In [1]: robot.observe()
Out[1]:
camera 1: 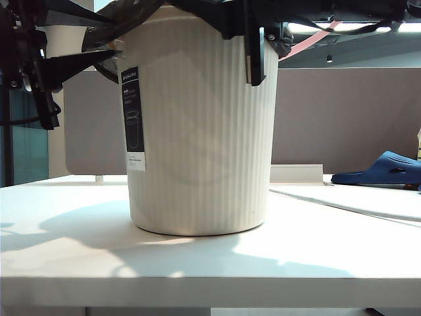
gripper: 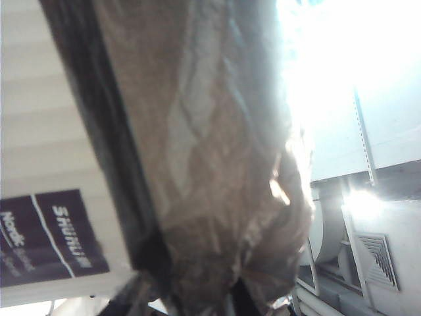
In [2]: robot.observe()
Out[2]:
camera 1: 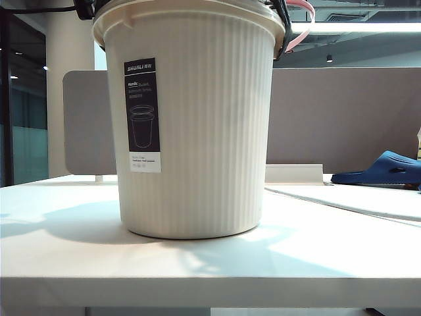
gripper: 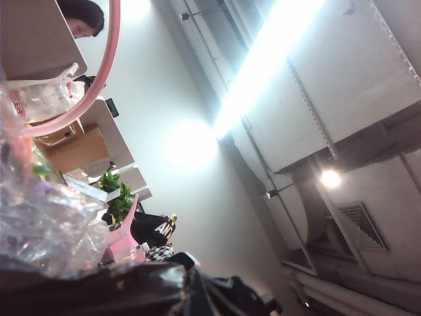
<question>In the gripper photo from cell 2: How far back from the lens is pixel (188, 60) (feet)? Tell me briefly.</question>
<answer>That's 17.8 feet.</answer>
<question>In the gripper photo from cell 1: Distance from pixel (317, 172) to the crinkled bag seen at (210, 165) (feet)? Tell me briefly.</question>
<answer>It's about 12.9 feet.</answer>
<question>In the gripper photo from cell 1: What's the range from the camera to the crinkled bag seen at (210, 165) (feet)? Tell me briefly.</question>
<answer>Looks like 0.3 feet.</answer>
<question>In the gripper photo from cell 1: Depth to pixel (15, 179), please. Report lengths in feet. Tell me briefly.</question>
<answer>Pixel (15, 179) sits about 0.3 feet away.</answer>
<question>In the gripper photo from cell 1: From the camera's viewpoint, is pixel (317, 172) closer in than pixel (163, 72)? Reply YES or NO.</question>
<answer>NO</answer>
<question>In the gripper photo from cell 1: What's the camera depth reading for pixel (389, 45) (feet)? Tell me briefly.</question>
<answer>Pixel (389, 45) sits about 7.6 feet away.</answer>
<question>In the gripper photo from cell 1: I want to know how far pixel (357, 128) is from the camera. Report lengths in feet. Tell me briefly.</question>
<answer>9.4 feet or so.</answer>
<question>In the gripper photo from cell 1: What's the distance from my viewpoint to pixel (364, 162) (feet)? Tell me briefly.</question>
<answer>Its depth is about 9.5 feet.</answer>
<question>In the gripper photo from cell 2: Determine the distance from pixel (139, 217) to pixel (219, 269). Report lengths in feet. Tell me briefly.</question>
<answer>Looks like 10.4 feet.</answer>
